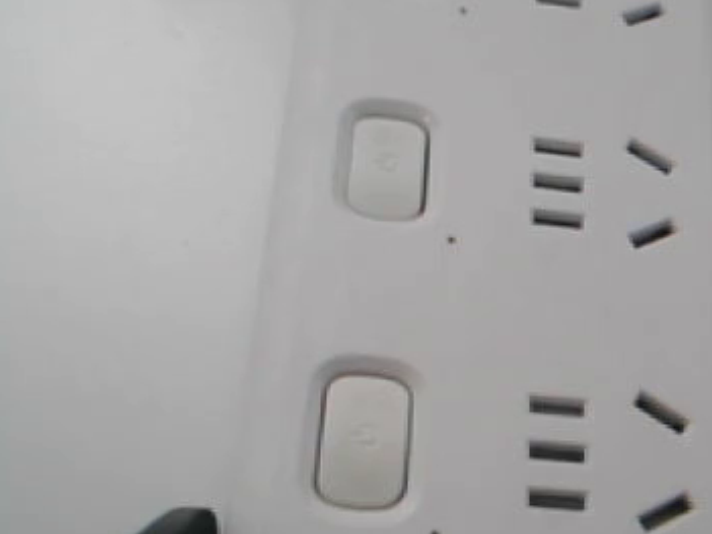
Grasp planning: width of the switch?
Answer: 0.4 inches
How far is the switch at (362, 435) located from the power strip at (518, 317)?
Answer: 1.0 inches
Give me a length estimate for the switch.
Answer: 0.6 inches
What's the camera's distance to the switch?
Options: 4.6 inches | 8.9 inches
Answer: 4.6 inches
